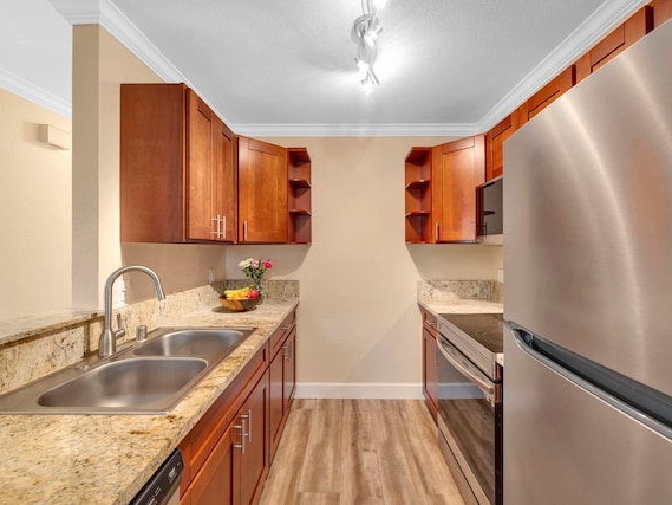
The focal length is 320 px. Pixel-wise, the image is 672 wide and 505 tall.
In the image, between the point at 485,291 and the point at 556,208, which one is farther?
the point at 485,291

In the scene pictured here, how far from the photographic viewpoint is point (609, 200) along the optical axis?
594 mm

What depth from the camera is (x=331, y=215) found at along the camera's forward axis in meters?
3.08

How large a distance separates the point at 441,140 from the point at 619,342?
9.27ft

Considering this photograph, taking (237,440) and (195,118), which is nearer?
(237,440)

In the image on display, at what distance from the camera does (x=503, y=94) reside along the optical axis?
2.41 meters

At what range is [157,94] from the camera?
5.43 ft

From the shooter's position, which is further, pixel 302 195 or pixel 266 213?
pixel 302 195

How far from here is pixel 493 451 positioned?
4.22 ft

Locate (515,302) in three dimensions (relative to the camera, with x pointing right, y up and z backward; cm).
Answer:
(55, -15, -97)

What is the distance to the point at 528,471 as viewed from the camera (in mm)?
874

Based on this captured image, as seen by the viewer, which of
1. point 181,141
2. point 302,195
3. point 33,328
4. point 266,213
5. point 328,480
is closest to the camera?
point 33,328

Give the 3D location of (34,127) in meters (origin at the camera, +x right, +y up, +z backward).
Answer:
(-2.26, 0.94, -2.50)

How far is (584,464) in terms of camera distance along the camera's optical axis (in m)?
0.65

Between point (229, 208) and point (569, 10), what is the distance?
223 cm

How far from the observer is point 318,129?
10.0ft

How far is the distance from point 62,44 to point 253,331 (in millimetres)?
2022

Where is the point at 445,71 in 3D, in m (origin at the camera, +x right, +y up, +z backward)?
(0.74, 1.21, -2.14)

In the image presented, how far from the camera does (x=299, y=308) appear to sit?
10.1 feet

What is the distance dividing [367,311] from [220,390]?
82.3 inches

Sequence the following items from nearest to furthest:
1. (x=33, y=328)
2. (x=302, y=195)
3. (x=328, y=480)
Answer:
(x=33, y=328), (x=328, y=480), (x=302, y=195)

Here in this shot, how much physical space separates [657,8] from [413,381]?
9.36 feet

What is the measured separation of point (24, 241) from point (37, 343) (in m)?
1.77
